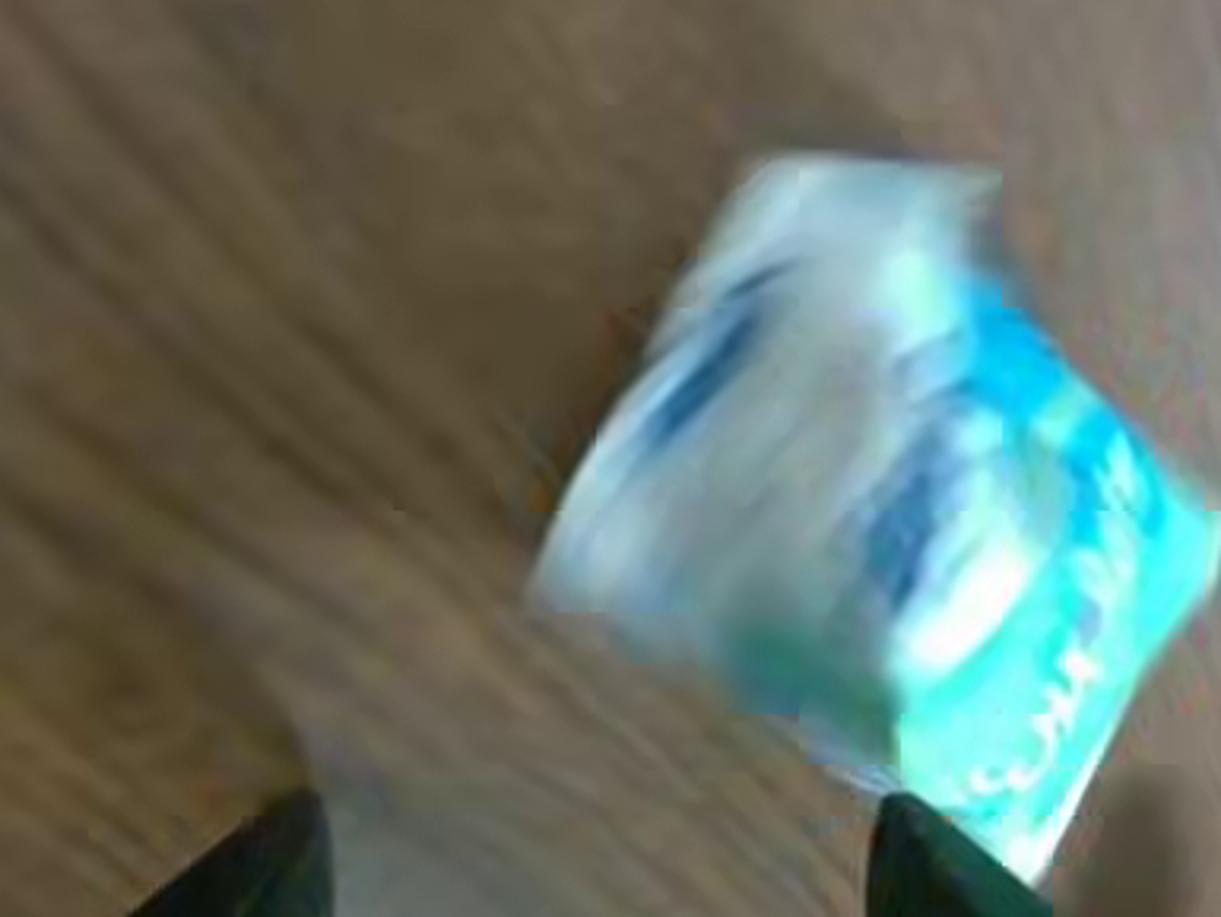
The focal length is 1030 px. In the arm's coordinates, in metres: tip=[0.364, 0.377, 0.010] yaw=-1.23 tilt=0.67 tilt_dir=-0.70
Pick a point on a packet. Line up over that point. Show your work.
Packet: at (899, 553)
Spot straight below the gripper: (495, 783)
Gap right in the picture ~ 0.025 m
Gap up in the picture ~ 0.027 m
Picture right, in the arm's axes = (cos(yaw), sin(yaw)) = (cos(-1.23), sin(-1.23)) = (0.334, -0.942)
Picture up, in the arm's axes = (-sin(yaw), cos(yaw)) = (0.942, 0.334)
Move = gap right * picture right + gap up * picture up = 0.025 * (0.334, -0.942) + 0.027 * (0.942, 0.334) = (0.034, -0.015) m
Goal = tip + move = (0.364, 0.377) + (0.034, -0.015) = (0.398, 0.362) m
Length of the move = sqrt(0.034**2 + (-0.015)**2) = 0.037 m
Lined up before the move (within 0.02 m)? 0.037 >= 0.02, so no
